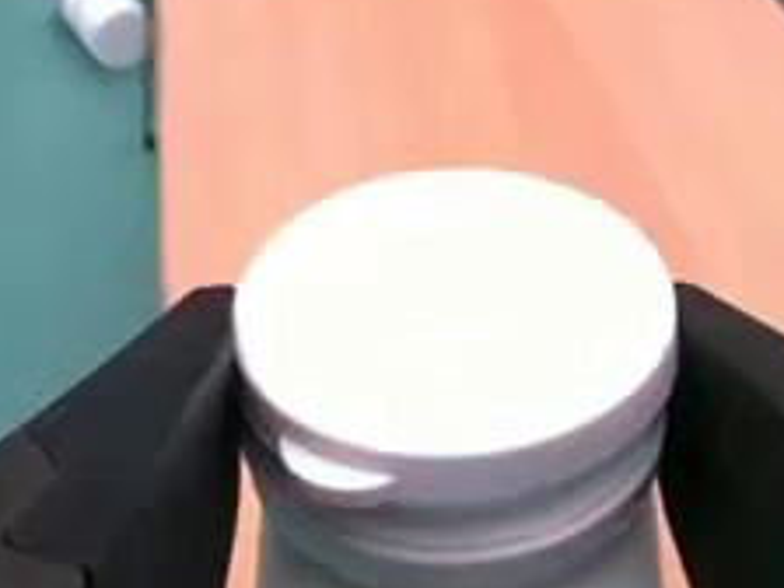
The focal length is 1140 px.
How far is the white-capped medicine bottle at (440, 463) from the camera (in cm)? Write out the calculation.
True span: about 3.2 cm
Edge pixels: (246, 463), (656, 463)
Span in the image = 656 - 246 = 410 px
Depth = focal length * true span / span in the image = 1140 * 3.2 / 410 = 8.9 cm
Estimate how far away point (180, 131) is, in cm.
27.2
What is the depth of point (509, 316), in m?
0.093
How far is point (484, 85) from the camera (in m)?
0.302
